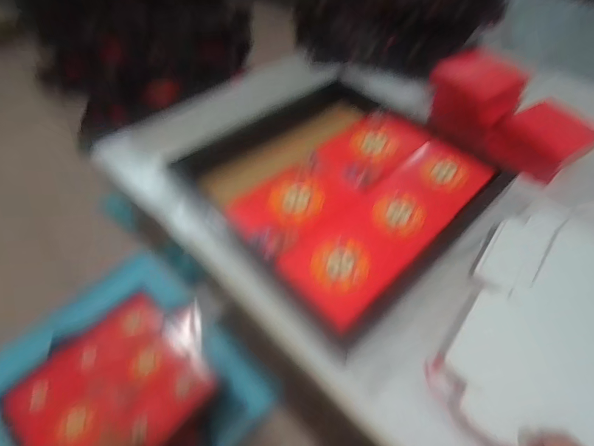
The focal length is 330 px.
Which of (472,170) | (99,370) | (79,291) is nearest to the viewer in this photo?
(472,170)

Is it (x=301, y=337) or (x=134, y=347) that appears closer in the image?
(x=301, y=337)

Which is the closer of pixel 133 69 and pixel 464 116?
pixel 464 116

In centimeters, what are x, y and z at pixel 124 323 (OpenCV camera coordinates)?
(-51.0, 30.2, 106.3)

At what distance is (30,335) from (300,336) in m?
1.153

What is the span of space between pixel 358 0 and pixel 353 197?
21.23 inches

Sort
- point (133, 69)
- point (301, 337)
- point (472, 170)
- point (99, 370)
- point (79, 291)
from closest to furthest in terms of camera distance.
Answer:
point (301, 337) < point (472, 170) < point (133, 69) < point (99, 370) < point (79, 291)

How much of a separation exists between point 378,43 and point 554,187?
52.4 centimetres

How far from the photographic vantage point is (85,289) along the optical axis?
1.316 meters

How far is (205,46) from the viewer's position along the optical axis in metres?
0.895

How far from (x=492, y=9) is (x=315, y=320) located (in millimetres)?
802

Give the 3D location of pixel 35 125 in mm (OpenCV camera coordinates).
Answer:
(-1028, -387, 1452)

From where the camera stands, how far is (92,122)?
105.2 cm

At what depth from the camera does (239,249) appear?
0.488 metres

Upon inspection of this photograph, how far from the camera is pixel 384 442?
36.2cm

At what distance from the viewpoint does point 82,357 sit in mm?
1002

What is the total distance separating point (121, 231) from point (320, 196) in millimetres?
1119

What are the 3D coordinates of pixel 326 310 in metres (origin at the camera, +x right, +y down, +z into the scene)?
(0.040, 0.112, 0.424)

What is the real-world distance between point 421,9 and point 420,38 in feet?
0.183

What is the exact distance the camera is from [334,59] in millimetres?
836

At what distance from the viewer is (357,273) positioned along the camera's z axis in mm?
442

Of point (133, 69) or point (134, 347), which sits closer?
point (133, 69)

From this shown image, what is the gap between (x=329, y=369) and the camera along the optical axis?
16.21 inches
